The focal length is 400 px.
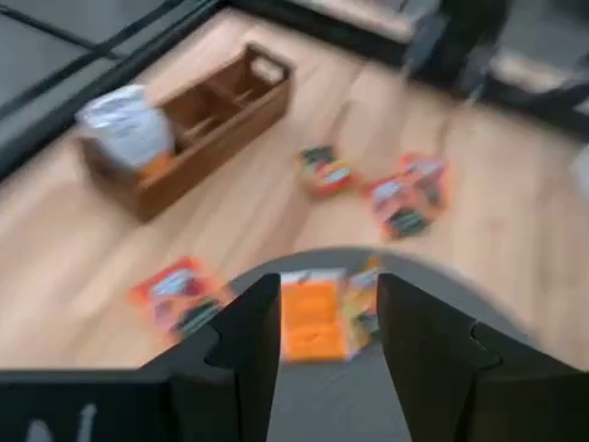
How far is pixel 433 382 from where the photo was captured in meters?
0.072

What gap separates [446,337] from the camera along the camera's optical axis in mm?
68

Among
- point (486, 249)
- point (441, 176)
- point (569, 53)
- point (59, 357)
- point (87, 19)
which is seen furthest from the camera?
point (569, 53)

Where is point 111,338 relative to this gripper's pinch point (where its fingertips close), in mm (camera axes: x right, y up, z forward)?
(-154, -72, 200)

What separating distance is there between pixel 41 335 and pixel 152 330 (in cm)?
8.2

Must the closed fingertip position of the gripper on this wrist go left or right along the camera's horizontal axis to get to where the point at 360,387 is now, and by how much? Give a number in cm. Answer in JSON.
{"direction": "right", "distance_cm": 4.2}

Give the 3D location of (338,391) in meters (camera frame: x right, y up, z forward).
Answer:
(0.034, -0.134, 0.312)

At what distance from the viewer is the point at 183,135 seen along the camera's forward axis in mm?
390

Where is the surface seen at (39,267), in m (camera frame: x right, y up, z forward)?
(-0.216, -0.039, 0.335)

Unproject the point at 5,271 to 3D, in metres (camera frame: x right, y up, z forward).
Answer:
(-0.240, -0.042, 0.327)

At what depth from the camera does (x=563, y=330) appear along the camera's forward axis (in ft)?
1.256

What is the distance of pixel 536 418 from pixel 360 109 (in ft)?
1.740

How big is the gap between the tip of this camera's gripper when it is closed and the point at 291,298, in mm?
246

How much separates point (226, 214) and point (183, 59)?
271 millimetres

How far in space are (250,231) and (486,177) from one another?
314 mm

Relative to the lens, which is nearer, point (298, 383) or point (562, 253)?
point (298, 383)

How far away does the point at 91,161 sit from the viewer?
1.153 ft

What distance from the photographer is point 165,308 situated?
328 millimetres

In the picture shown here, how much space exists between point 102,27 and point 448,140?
2.138m

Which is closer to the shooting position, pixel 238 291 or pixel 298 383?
pixel 298 383

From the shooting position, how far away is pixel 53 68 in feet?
5.884

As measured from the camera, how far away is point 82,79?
1.784 m

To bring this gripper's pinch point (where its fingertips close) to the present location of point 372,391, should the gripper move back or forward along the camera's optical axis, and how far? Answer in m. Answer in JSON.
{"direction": "forward", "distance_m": 0.206}

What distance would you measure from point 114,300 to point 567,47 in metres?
3.491

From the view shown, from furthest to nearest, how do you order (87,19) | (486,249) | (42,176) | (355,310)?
(87,19) → (486,249) → (42,176) → (355,310)

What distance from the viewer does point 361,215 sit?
0.429 metres

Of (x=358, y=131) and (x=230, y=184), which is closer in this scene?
(x=230, y=184)
